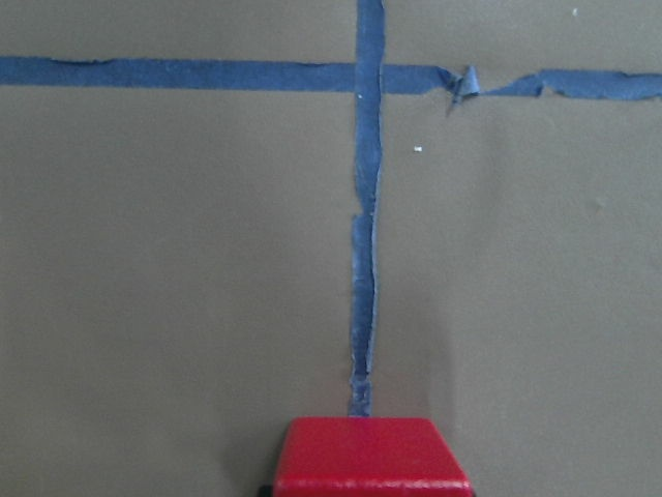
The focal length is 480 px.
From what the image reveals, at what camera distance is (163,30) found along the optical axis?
16.6 centimetres

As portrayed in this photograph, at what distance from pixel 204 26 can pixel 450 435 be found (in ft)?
0.55

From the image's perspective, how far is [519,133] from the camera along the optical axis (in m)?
0.17

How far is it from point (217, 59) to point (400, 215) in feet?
0.27

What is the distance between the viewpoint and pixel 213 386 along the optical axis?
167 millimetres

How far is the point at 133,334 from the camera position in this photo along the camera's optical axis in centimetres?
16.7

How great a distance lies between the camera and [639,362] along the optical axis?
0.17m

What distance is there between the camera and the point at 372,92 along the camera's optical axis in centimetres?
16.7

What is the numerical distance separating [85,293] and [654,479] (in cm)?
21.1

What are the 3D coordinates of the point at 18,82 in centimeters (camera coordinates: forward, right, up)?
(16.6, -10.9, 5.9)

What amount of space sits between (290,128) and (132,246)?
0.07 metres

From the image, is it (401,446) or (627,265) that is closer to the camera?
(401,446)

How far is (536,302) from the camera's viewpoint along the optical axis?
169 millimetres

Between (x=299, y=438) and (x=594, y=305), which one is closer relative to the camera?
(x=299, y=438)

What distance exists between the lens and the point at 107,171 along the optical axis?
16.7cm

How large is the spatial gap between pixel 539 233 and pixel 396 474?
0.314 ft

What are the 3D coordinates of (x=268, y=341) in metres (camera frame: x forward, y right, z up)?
(0.168, -0.022, -0.031)

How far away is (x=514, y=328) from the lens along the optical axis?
16.9 cm

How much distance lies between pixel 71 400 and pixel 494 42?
0.19m

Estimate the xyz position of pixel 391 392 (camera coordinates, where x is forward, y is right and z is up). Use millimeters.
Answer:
(168, 21, -49)
